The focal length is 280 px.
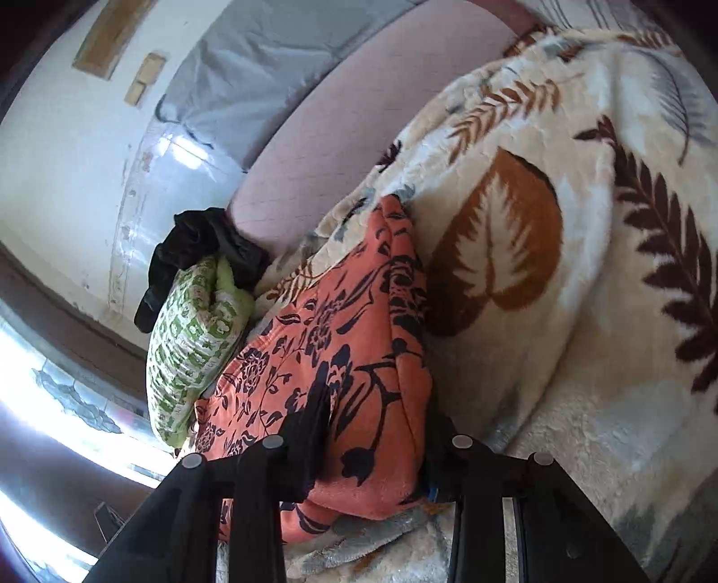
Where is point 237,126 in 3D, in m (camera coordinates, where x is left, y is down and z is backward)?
(0.267, -0.401, -0.433)

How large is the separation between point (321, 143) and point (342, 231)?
0.531 feet

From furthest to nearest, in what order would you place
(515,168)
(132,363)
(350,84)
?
(132,363)
(350,84)
(515,168)

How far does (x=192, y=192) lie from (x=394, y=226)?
2.450 ft

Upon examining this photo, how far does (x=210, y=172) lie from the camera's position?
0.612m

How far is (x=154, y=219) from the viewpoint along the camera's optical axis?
67.5cm

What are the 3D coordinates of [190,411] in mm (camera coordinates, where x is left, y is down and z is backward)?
(410, 223, -529)

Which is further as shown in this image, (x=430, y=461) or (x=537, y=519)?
(x=430, y=461)

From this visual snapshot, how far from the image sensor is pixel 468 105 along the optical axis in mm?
270

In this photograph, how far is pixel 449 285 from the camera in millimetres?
188

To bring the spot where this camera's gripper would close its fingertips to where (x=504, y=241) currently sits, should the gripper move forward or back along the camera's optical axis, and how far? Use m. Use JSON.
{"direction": "forward", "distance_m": 0.036}

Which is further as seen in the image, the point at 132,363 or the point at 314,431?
the point at 132,363

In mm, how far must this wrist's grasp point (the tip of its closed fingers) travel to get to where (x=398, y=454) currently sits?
49

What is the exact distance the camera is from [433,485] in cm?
6.7

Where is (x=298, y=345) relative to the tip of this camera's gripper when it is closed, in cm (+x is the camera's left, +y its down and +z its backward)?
(7.1, -0.6, -15.6)

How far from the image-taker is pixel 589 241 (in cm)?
10.7

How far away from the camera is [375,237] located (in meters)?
0.228

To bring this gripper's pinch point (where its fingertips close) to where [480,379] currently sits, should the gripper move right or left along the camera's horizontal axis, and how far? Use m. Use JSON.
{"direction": "right", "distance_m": 0.062}

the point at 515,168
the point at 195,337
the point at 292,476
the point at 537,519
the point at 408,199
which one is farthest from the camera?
the point at 195,337

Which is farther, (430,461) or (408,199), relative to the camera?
(408,199)

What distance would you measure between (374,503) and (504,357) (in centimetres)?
9.8

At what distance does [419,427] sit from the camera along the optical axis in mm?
90

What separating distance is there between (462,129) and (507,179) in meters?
0.136

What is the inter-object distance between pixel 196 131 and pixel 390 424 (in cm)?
70.2

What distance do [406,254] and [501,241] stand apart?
0.220 feet

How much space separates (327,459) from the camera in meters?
0.094

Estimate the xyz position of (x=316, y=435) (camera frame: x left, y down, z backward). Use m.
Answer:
(0.017, 0.042, -0.090)
